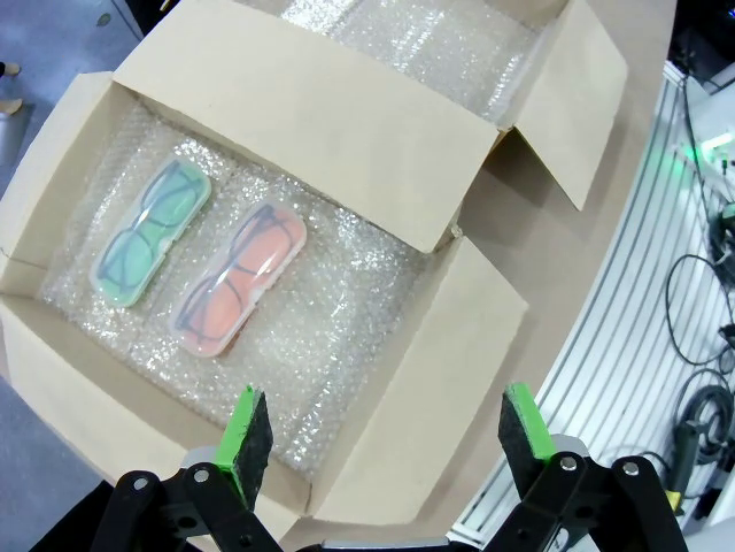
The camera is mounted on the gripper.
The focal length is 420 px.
If you measured straight from the mint-green case at 151,234 to the pink case at 242,282 with a ruler, what would you get? Report lengths in inches. No need to be exact.
Straight line: 5 in.
Along its longest axis, how long is the pink case at 242,282? Report lengths in inches. No need to be exact.
7 in, roughly.
Checking: how far is the mint-green case at 151,234 from my camera right now? Report lengths in inches. No need to be exact.
I'd say 15 in.
